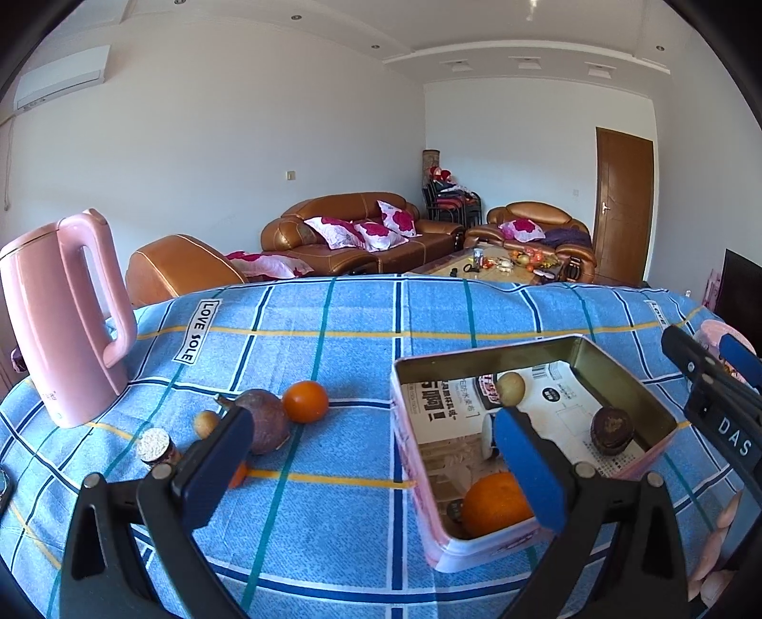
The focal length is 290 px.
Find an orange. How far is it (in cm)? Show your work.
Pixel: (305, 400)
Edge pixels: (299, 382), (312, 422)
Apparent size = √((312 − 299)² + (422 − 382)²) = 42 px
Real size ≈ 3.2 cm
Distance from the camera = focal length × real size / apparent size = 290 × 3.2 / 42 = 22.1 cm
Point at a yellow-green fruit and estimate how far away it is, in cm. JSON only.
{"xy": [512, 387], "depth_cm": 21.4}
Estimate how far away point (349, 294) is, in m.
0.321
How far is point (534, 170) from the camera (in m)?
3.081
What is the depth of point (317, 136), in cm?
240.0
